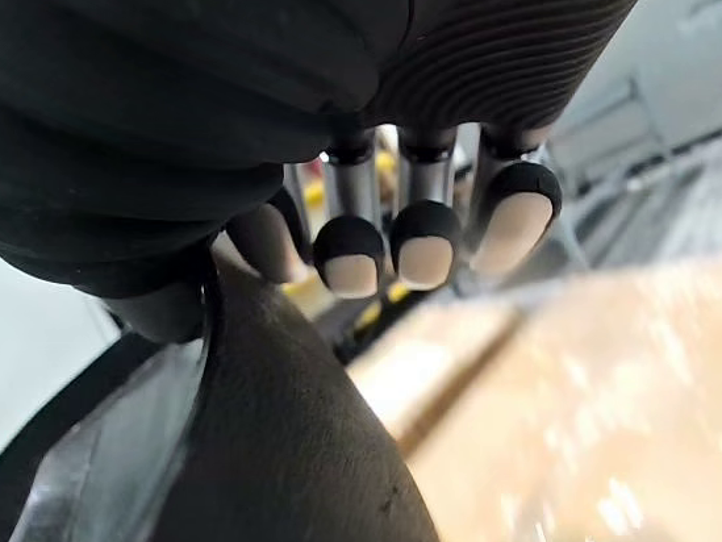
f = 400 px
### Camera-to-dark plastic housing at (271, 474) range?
about 5.7 cm

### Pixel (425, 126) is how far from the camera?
about 9.9 cm

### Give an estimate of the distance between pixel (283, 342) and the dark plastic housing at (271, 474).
about 2.9 cm

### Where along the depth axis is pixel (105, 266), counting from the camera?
about 7.3 cm

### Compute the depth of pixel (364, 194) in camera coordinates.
about 13.3 cm

